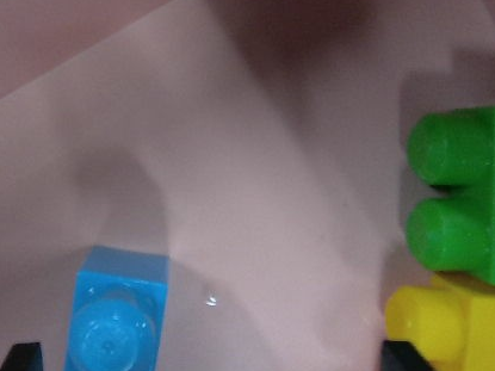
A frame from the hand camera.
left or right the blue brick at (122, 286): Left
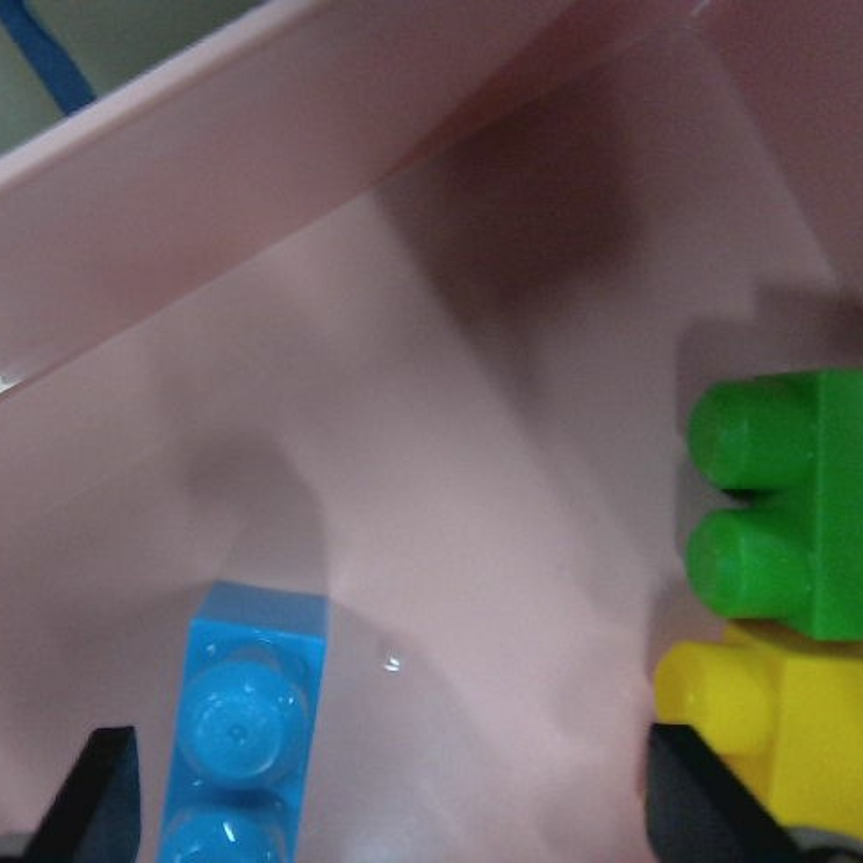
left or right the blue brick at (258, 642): Left
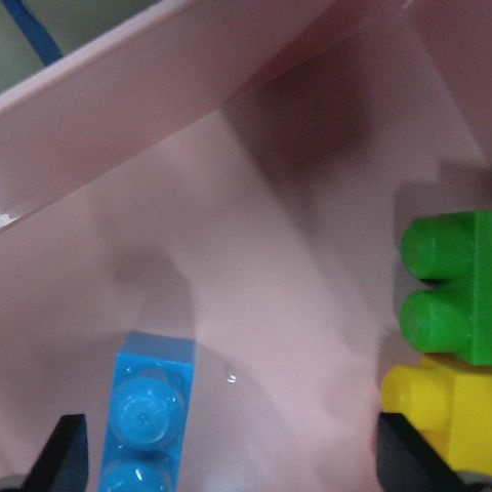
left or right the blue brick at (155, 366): Left
